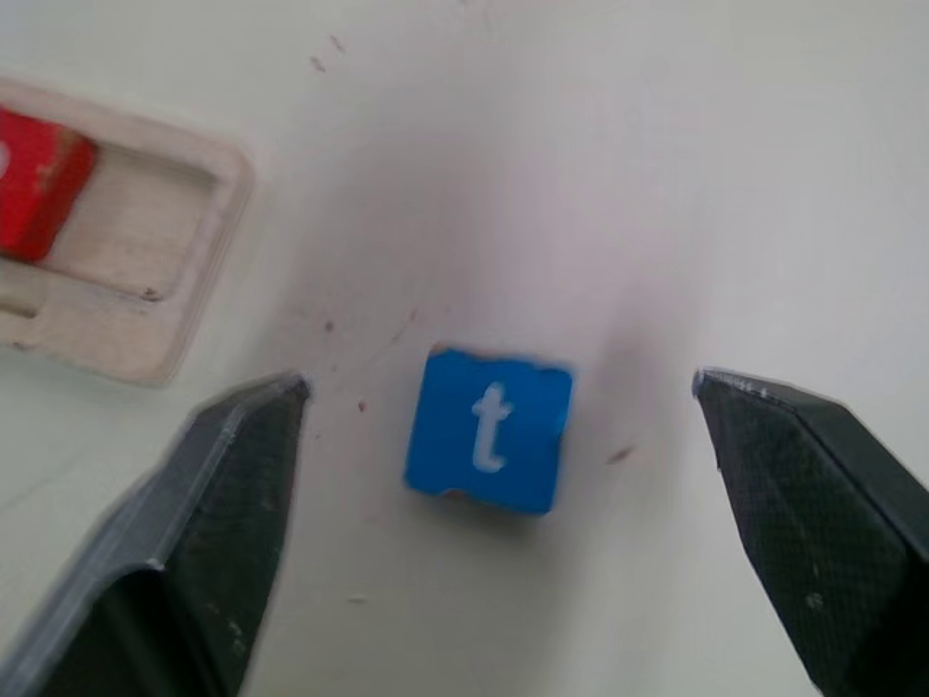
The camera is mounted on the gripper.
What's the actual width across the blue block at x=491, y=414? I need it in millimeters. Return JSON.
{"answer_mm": 29}
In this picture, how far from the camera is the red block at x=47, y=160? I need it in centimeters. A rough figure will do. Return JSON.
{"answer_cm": 13}
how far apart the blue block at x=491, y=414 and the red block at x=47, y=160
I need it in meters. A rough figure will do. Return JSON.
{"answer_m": 0.12}
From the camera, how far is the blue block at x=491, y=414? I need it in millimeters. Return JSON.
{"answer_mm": 113}
